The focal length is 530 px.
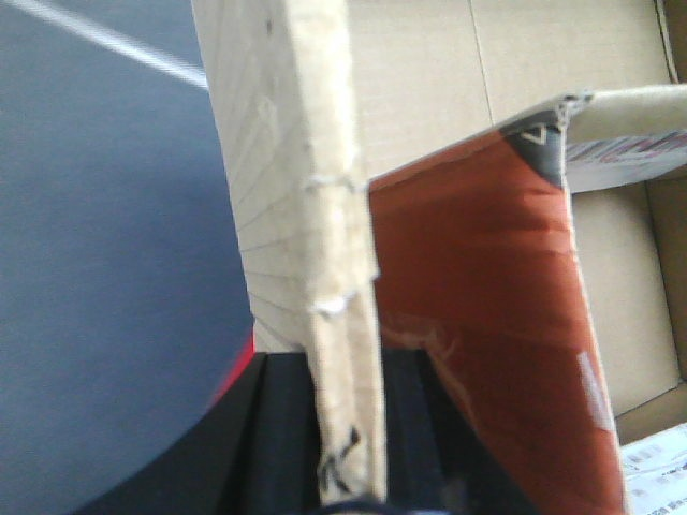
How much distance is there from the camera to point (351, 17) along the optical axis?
0.289 metres

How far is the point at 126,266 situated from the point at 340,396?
516 millimetres

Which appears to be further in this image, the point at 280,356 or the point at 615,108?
the point at 615,108

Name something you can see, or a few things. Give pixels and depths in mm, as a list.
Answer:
- open cardboard box (291, 162): 84 mm

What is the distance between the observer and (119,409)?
1.576 feet

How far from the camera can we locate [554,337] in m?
0.120

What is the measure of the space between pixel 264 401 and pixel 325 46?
0.056 metres

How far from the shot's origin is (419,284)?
0.175m

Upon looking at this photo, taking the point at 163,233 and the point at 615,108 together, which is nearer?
the point at 615,108

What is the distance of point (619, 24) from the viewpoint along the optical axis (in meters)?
0.338

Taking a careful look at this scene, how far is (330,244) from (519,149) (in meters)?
0.060

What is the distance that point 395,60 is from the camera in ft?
0.959

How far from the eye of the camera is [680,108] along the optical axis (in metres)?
0.136

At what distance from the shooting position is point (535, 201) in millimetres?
116

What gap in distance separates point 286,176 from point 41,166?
59.9cm

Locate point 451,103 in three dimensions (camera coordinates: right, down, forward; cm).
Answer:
(6.7, -7.3, 29.7)

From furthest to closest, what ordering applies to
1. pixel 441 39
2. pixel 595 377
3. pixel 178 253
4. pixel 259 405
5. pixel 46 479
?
pixel 178 253 > pixel 46 479 > pixel 441 39 > pixel 595 377 > pixel 259 405

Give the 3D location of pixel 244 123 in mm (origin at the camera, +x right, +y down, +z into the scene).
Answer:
(-21, -26, 127)
